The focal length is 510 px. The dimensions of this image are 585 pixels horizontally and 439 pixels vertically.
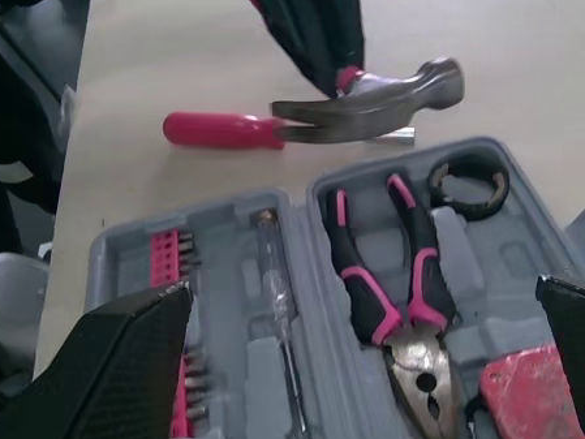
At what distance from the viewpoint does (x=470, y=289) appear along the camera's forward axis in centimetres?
24.1

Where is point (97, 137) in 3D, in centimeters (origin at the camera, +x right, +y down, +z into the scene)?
(-15.9, -6.6, 42.7)

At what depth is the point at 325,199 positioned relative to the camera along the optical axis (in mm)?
299

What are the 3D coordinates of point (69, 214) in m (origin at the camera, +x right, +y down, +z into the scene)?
(-0.159, -0.003, 0.374)

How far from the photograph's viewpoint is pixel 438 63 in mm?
253

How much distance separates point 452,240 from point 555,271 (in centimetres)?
5.2

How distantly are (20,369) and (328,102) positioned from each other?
0.322 meters

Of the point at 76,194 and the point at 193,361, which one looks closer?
the point at 193,361

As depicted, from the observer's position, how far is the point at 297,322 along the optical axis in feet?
0.804

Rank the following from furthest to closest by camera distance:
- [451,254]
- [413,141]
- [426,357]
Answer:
[413,141]
[451,254]
[426,357]

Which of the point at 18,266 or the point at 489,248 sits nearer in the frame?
the point at 489,248

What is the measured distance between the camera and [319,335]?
23.5cm

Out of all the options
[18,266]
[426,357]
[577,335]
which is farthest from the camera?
[18,266]

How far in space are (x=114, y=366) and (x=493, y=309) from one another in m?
0.213

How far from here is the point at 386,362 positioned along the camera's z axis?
8.92 inches

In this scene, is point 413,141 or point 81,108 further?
point 81,108

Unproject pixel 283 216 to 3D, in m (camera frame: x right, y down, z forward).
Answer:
(-0.005, -0.001, 0.283)

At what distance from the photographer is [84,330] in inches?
2.84

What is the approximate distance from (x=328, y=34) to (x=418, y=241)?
0.111m

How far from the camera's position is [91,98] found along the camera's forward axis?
462 millimetres

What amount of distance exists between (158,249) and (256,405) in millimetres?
115

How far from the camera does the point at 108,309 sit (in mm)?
79

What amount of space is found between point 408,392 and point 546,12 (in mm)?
372
